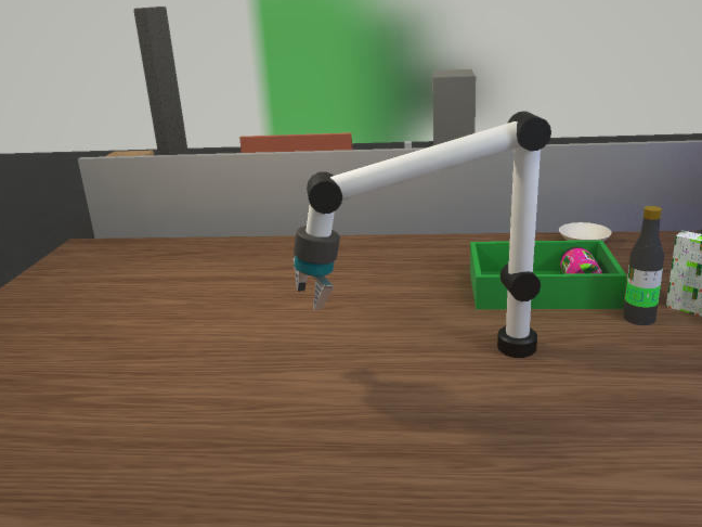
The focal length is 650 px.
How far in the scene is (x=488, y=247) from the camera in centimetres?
151.0

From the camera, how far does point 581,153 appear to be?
5.932ft

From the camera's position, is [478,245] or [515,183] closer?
[515,183]

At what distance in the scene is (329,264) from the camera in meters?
1.082

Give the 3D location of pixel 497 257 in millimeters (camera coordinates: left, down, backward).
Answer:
(-345, -14, -1517)

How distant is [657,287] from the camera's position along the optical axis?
4.056 feet

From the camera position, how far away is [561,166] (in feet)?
6.000

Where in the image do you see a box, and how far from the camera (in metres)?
(696, 273), 1.264 metres

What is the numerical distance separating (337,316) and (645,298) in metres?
0.611

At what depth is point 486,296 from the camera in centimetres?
135.3

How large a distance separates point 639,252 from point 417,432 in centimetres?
56.8

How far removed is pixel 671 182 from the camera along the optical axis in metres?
1.812

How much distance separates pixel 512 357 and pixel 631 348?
0.220 m

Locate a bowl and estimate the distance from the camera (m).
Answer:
(584, 231), 1.710 m

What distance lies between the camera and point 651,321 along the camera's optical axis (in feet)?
4.145

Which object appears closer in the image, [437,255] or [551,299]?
[551,299]

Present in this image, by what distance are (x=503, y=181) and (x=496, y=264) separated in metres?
0.427

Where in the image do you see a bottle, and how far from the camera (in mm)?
(645, 271), 1222 mm

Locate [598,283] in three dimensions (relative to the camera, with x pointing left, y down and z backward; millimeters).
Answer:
(-505, 41, -1315)
